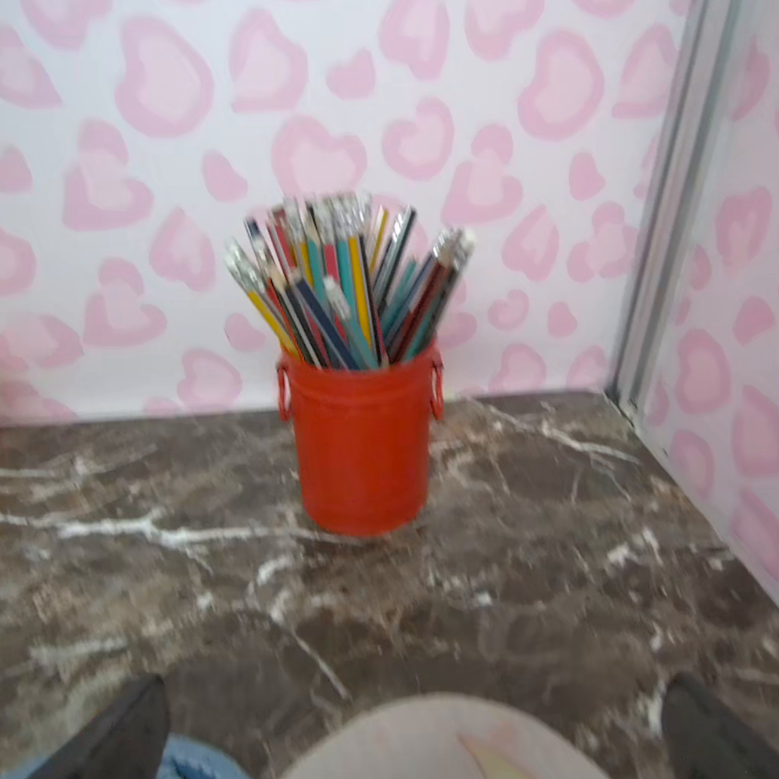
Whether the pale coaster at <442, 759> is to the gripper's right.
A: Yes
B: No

A

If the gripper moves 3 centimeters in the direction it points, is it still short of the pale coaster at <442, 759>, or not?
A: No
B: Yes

B

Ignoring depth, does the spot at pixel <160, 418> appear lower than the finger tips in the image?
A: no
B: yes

A

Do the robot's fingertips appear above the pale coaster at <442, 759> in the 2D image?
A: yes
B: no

A

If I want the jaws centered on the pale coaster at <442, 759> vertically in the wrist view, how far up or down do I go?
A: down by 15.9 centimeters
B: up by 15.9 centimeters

A

